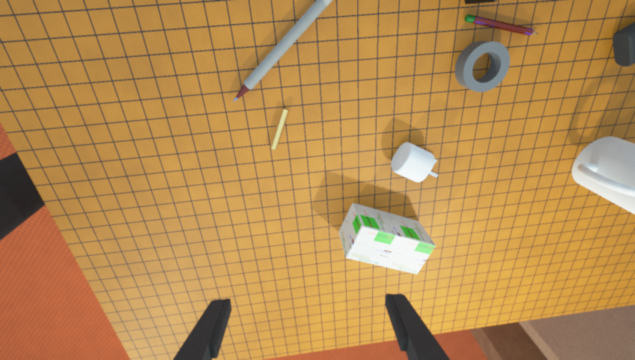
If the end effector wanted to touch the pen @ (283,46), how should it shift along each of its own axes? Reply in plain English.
For the tool tip to get to the pen @ (283,46), move it 0.022 metres left, 0.120 metres up and 0.227 metres forward.

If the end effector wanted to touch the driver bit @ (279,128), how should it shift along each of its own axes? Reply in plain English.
For the tool tip to get to the driver bit @ (279,128), move it 0.030 metres left, 0.035 metres up and 0.241 metres forward.

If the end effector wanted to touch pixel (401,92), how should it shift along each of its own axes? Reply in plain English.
For the tool tip to get to pixel (401,92), move it 0.111 metres right, 0.073 metres up and 0.254 metres forward.

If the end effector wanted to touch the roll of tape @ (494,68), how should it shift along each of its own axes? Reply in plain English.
For the tool tip to get to the roll of tape @ (494,68), move it 0.212 metres right, 0.099 metres up and 0.248 metres forward.

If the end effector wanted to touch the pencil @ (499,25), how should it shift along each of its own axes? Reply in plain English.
For the tool tip to get to the pencil @ (499,25), move it 0.207 metres right, 0.142 metres up and 0.245 metres forward.

